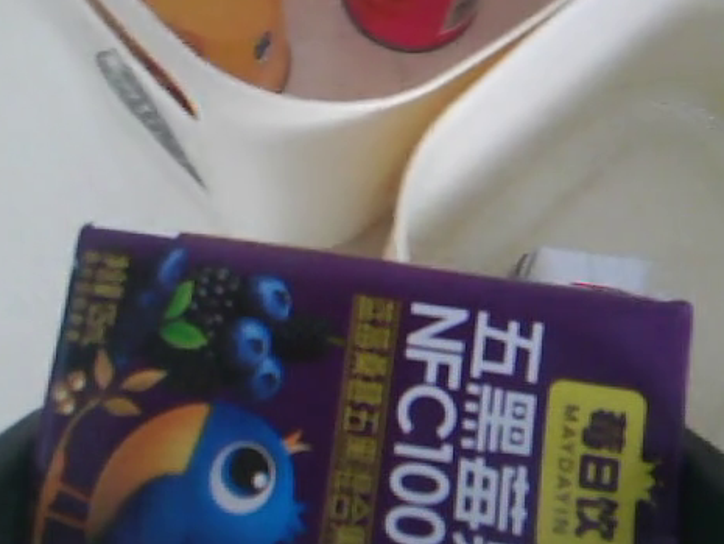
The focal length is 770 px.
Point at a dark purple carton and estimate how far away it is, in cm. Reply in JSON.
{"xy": [365, 451], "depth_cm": 8.4}
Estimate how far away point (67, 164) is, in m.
0.342
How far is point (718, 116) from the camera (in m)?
0.368
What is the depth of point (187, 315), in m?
0.090
